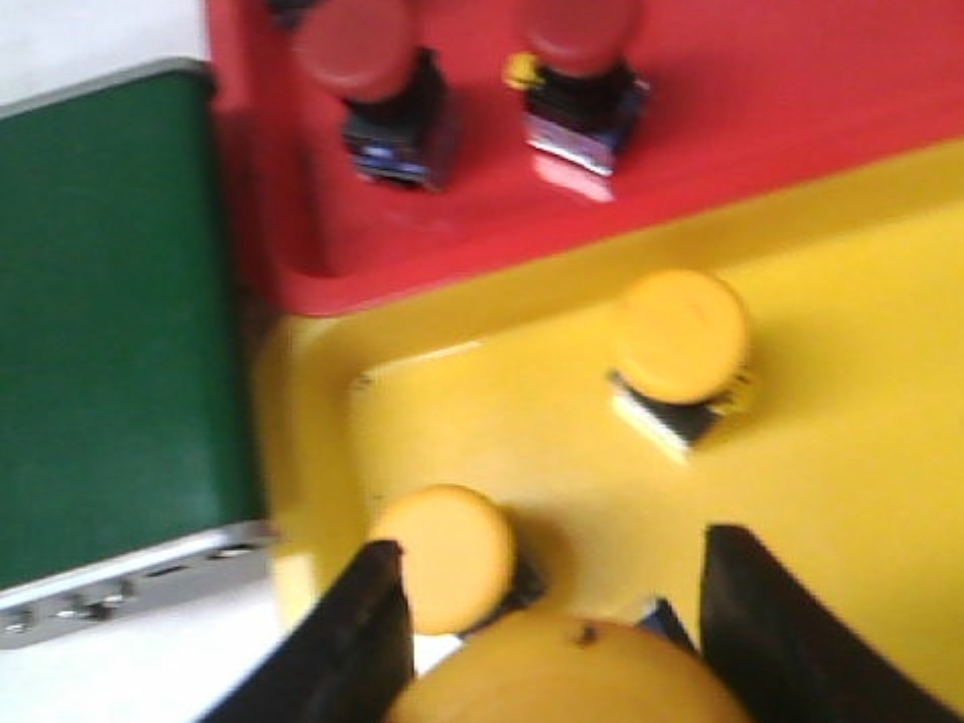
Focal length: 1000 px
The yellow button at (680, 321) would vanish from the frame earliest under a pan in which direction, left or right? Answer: left
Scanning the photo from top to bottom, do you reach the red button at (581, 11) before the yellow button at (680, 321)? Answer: yes
